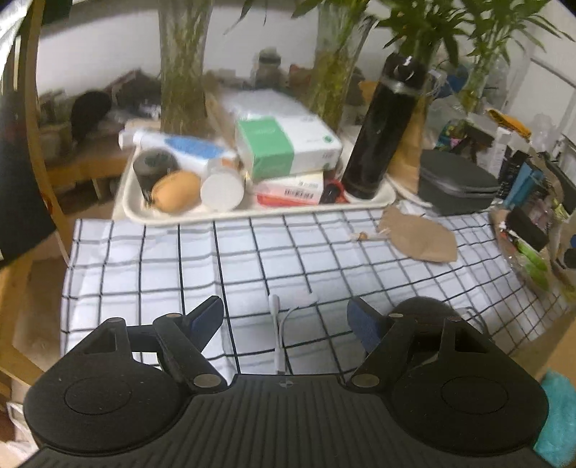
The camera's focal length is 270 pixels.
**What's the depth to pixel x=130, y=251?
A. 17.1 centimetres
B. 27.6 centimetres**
B.

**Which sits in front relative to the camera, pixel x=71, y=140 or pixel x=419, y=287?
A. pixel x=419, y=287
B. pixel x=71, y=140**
A.

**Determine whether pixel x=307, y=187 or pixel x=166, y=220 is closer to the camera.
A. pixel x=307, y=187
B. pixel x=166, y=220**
B.

